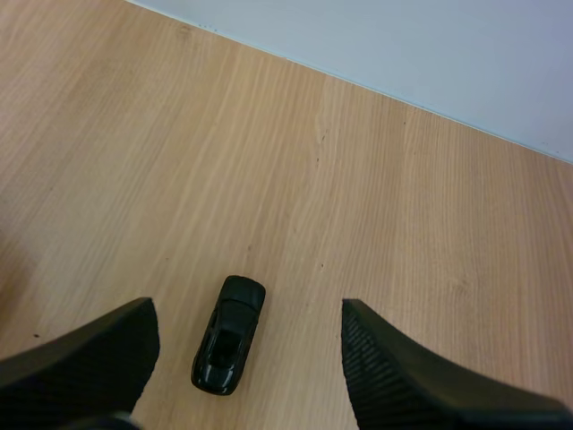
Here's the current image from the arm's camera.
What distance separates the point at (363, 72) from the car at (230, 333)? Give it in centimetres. around 25.1 cm
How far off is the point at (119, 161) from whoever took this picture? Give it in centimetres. around 24.0 cm
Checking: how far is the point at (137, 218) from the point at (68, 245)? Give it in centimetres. around 4.3 cm
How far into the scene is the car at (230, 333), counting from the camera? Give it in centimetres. around 19.3 cm
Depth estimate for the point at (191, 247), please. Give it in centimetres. around 22.8 cm
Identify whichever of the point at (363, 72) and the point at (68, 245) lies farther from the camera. the point at (363, 72)
